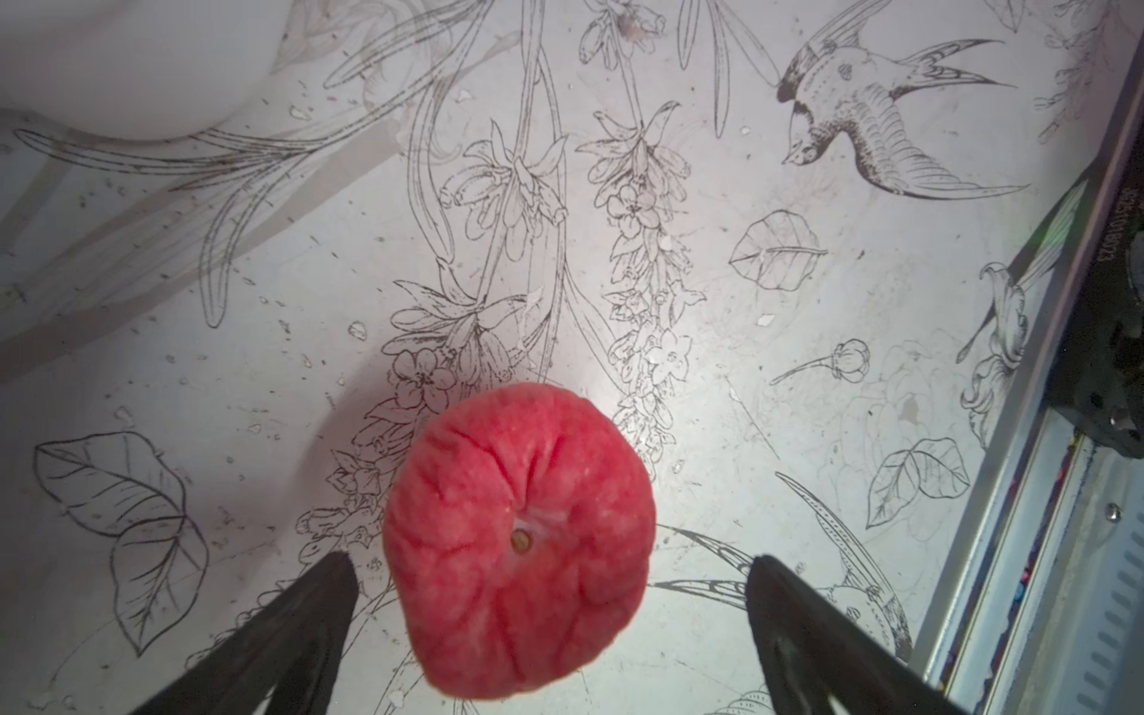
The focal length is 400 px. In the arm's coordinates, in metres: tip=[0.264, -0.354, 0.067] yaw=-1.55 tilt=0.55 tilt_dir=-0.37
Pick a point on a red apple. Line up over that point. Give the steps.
Red apple: pixel (518, 529)
Spot straight below the gripper: (553, 577)
Error right in the picture ≈ -0.009 m
Error up in the picture ≈ 0.012 m
Picture right, in the arm's axes = (cos(yaw), sin(yaw)) = (cos(-1.55), sin(-1.55)) = (0.021, -1.000)
Picture up, in the arm's axes = (-sin(yaw), cos(yaw)) = (1.000, 0.021)
Move = error right · picture right + error up · picture up = -0.009 · (0.021, -1.000) + 0.012 · (1.000, 0.021) = (0.012, 0.009) m
Goal = tip + move = (0.264, -0.354) + (0.012, 0.009) = (0.276, -0.345) m
Distance to move = √(0.012² + 0.009²) = 0.015 m
Already lined up (within 0.02 m)? 0.015 < 0.02, so yes
